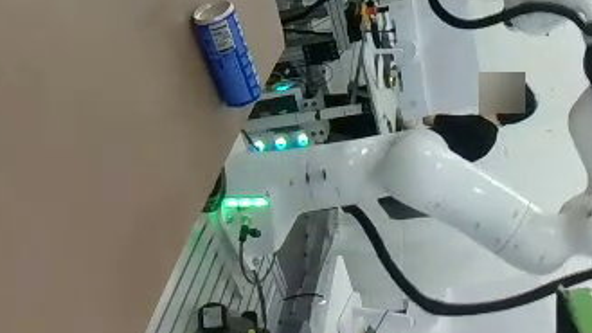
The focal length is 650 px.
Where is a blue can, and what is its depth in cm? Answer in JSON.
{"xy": [220, 33], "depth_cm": 73.5}
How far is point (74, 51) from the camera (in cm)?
50.0
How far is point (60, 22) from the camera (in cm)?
48.3
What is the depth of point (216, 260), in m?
0.989
